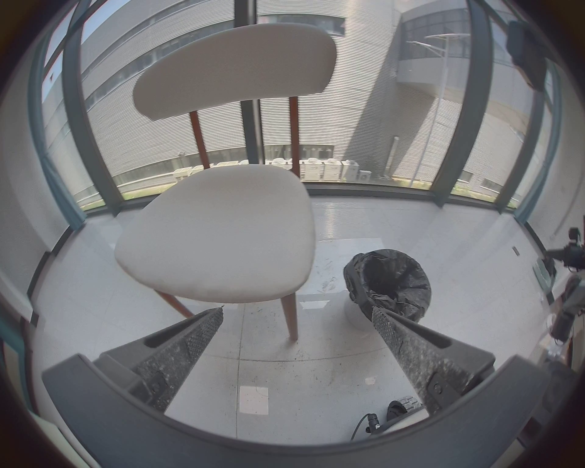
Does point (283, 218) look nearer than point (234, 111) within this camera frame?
Yes

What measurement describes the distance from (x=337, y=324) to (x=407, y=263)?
324 mm

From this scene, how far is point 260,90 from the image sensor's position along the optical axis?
29.1cm

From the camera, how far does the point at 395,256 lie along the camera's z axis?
0.433m

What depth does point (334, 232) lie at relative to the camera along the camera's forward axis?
2.824 ft

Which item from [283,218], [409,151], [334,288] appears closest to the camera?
[283,218]

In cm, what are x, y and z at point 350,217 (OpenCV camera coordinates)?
(36.7, -10.4, 95.6)

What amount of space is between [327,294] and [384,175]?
970 mm

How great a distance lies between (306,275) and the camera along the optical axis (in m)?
0.197

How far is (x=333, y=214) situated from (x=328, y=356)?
0.757 m

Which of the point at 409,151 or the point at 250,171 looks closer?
the point at 250,171

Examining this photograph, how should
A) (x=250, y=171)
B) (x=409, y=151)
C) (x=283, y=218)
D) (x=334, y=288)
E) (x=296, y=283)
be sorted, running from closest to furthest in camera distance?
(x=296, y=283) → (x=283, y=218) → (x=250, y=171) → (x=334, y=288) → (x=409, y=151)

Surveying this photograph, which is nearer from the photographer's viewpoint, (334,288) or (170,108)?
(170,108)

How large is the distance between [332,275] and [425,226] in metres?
0.846

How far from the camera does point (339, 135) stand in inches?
33.42

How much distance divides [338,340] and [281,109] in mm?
1111

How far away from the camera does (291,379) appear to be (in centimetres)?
39.5

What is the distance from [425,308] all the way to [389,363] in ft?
0.959

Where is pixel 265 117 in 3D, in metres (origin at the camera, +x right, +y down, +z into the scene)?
(-0.149, -0.653, 0.761)

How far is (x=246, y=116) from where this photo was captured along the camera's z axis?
61.5 centimetres

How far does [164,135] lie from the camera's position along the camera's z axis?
72.0 cm

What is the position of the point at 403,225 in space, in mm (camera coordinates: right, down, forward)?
(746, -62, 923)

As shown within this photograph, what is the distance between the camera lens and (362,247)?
31.09 inches
